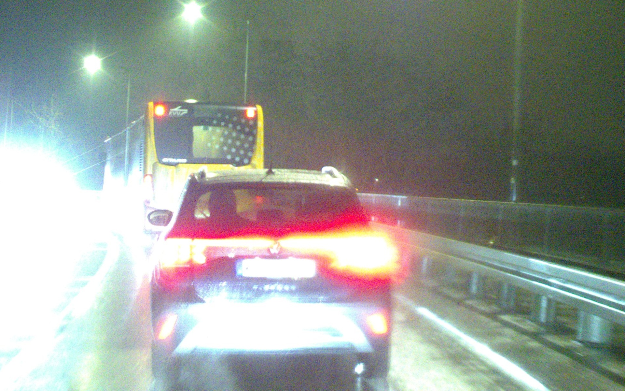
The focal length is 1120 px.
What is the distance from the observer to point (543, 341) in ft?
32.0

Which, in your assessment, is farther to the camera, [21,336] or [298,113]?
[21,336]

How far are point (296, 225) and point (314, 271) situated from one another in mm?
318

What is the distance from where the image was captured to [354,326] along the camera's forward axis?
7044mm

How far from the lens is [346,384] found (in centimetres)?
739

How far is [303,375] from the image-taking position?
7.03 meters

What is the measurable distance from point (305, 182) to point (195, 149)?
1556 cm

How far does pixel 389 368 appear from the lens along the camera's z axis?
23.2 ft

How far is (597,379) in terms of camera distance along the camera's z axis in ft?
26.3

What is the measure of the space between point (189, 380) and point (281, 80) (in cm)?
195

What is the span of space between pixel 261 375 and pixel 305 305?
0.52m

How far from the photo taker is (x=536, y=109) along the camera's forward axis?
2145 cm

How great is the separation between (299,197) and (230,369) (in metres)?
1.19

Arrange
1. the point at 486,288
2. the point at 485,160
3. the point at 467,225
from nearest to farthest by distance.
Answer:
1. the point at 486,288
2. the point at 467,225
3. the point at 485,160

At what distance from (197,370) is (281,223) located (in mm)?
1051

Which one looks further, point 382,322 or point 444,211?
point 444,211

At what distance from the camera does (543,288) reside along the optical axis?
9.76 m

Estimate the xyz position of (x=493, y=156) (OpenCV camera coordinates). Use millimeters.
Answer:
(8279, -1558, 50580)

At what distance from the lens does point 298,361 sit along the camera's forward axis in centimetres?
698

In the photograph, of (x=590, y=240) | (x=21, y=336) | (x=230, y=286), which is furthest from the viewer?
(x=590, y=240)

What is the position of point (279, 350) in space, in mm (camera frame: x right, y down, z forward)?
(-195, 982, 6947)

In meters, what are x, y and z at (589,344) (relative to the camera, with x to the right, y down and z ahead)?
(2.29, 1.25, 9.15)

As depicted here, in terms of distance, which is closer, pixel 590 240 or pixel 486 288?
pixel 486 288
